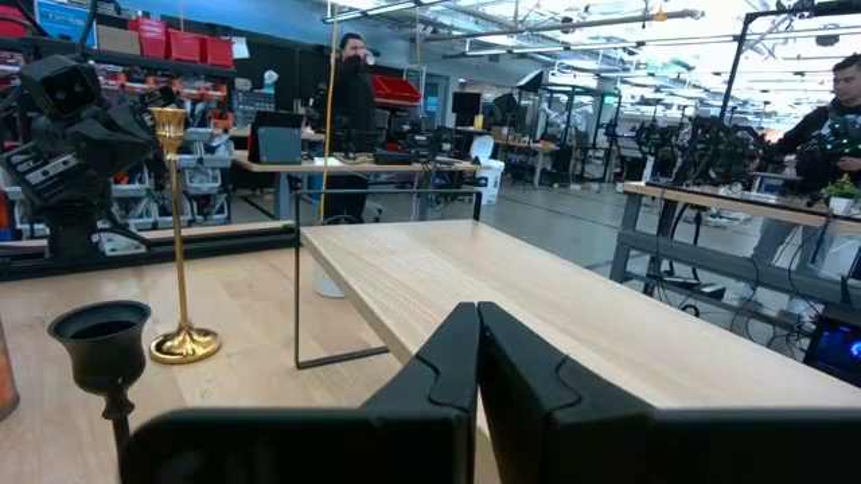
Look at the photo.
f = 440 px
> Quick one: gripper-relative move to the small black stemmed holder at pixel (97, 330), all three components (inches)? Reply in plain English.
Roughly 5.8 in to the left, 1.5 in down and 2.2 in forward.
